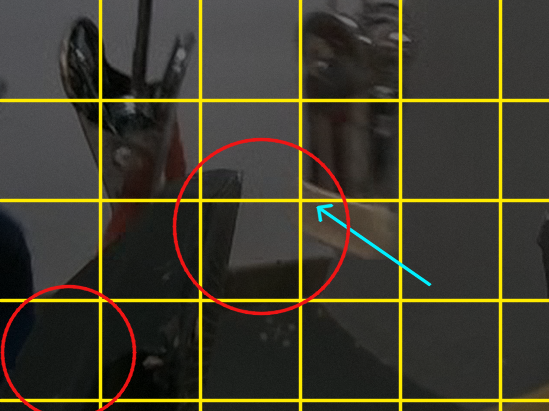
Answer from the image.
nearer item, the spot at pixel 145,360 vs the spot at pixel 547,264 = spot at pixel 145,360
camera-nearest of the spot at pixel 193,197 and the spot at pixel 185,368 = spot at pixel 185,368
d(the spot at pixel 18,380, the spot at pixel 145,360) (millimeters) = 12
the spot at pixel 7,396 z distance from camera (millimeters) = 65
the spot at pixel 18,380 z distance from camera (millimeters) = 66
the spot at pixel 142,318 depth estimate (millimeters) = 67
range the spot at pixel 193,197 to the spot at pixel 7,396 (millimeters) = 33
